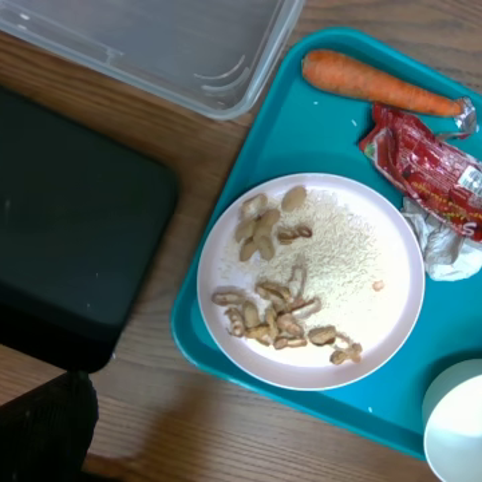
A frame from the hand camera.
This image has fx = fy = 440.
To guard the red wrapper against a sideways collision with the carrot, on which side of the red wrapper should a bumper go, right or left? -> Left.
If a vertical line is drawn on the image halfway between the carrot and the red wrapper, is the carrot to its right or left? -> Left.
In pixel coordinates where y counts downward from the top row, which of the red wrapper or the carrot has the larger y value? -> The red wrapper.
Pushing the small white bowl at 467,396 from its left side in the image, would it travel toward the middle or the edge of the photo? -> The edge.
